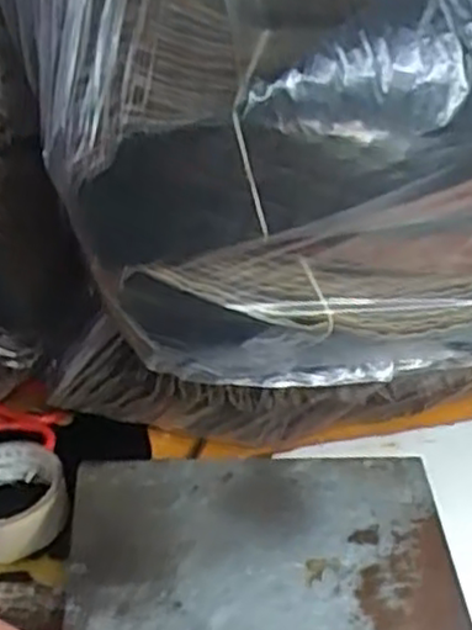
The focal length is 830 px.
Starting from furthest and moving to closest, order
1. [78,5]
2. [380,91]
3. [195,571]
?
[195,571], [78,5], [380,91]

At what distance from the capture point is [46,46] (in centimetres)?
52.1

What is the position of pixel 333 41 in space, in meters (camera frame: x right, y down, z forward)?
(0.050, -0.138, 0.419)

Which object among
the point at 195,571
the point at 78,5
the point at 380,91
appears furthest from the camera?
the point at 195,571

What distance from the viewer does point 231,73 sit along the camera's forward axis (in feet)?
1.464

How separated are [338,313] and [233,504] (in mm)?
181

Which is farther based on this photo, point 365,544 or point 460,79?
point 365,544

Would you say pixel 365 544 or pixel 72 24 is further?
pixel 365 544

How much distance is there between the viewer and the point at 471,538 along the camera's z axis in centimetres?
56.6

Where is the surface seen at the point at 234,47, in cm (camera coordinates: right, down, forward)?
(0.0, -13.8, 43.6)

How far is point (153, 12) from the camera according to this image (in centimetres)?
45.7

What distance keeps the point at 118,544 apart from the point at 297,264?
0.773 ft

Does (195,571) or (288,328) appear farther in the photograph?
(195,571)

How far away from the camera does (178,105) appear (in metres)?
0.436

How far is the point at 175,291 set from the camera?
1.585 ft

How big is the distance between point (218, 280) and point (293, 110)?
0.112m

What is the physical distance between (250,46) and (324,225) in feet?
0.338

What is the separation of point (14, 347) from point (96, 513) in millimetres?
165

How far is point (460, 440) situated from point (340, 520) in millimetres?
133

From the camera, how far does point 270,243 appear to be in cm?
46.8

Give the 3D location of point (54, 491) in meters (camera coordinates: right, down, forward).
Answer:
(-0.133, 0.132, 0.638)

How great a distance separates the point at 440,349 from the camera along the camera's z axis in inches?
20.85

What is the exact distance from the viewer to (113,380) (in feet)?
2.196
